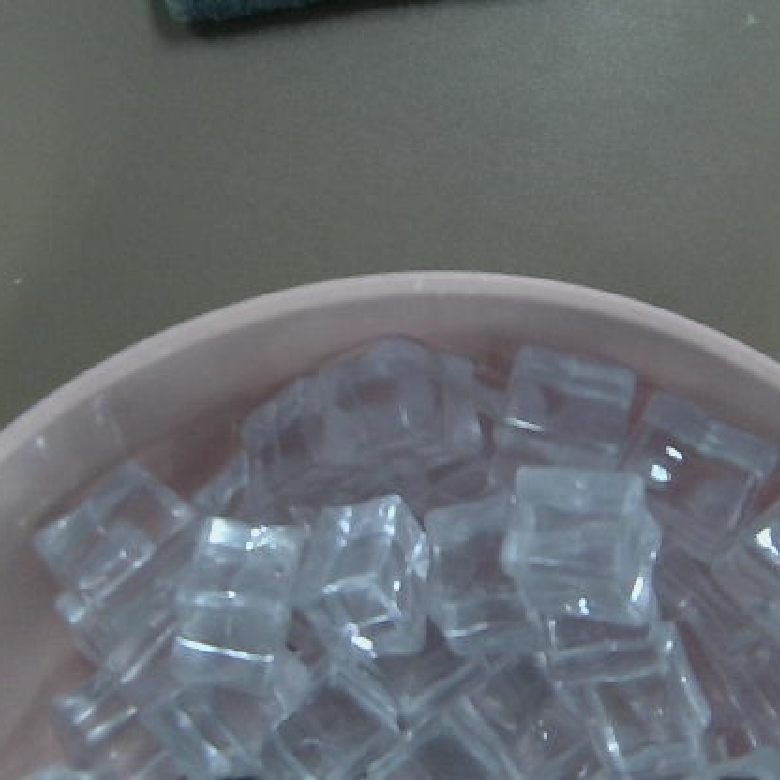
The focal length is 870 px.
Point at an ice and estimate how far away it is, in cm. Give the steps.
Pixel: (582, 540)
Edge pixels: (507, 537), (654, 551)
Size in the image = sqrt((654 - 507)^2 + (551 - 537)^2) = 148 px
Real size ≈ 2.7 cm
Depth = focal length * real size / size in the image = 870 * 2.7 / 148 = 15.9 cm
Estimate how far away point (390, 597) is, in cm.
17.2
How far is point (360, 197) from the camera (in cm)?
23.4
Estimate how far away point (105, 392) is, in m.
0.132
